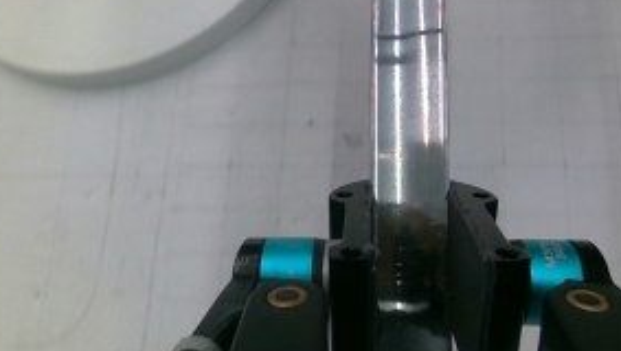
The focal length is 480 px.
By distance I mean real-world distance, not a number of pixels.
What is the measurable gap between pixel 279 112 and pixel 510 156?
4.04 inches

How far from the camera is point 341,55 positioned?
0.222m

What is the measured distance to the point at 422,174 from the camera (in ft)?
0.310

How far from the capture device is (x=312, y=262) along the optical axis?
0.241 ft

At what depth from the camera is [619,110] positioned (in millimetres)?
186

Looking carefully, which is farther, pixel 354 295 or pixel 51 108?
pixel 51 108

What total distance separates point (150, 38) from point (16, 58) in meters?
0.069

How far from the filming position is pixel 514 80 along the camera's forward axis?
20.0 centimetres

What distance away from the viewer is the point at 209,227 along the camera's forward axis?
8.39 inches

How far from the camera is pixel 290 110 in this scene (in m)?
0.220

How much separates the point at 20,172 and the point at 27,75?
0.048 metres

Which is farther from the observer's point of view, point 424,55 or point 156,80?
point 156,80

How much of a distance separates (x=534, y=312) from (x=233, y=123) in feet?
0.575

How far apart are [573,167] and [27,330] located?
0.244 metres

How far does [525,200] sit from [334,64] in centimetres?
10.3

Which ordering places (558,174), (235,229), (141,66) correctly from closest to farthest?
(558,174)
(235,229)
(141,66)

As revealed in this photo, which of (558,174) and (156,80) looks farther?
(156,80)

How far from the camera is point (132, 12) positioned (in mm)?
239

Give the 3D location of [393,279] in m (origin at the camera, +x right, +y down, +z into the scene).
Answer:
(0.016, 0.020, 0.089)

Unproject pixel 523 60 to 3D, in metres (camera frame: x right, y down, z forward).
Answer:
(0.093, -0.050, 0.201)

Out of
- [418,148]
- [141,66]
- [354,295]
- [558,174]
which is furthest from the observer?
[141,66]

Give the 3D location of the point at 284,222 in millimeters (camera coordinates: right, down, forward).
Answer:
(-11, 20, 206)

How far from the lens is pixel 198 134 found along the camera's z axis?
22.7cm
